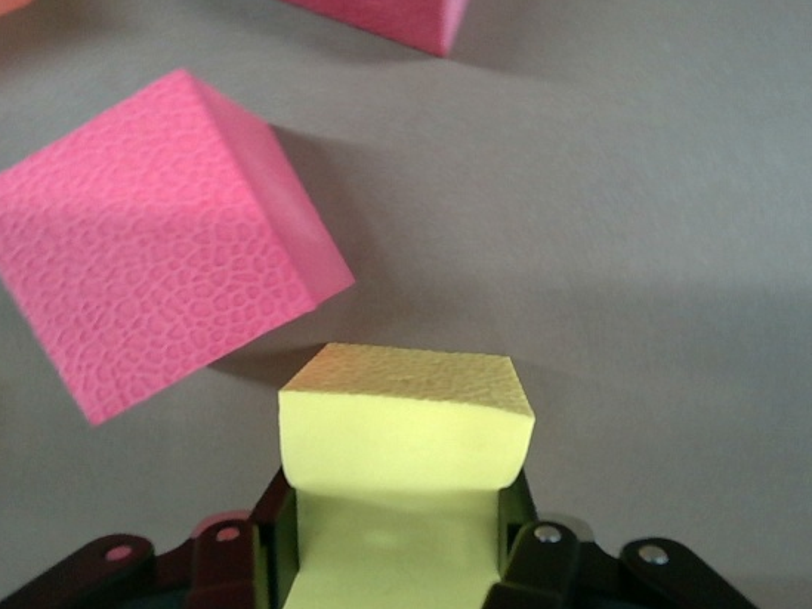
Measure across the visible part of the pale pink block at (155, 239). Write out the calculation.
Real size ≈ 5.8 cm
Edge pixels: (89, 123), (222, 355)
Size in pixels = sqrt((222 - 89)^2 + (355 - 123)^2) = 267 px
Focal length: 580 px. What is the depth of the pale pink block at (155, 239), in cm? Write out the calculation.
Depth = focal length * real size / size in pixels = 580 * 5.8 / 267 = 12.6 cm
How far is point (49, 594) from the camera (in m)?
0.096
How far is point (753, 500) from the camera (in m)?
0.196
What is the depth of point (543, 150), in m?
0.185
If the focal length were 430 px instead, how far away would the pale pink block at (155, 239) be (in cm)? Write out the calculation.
Depth = focal length * real size / size in pixels = 430 * 5.8 / 267 = 9.3 cm
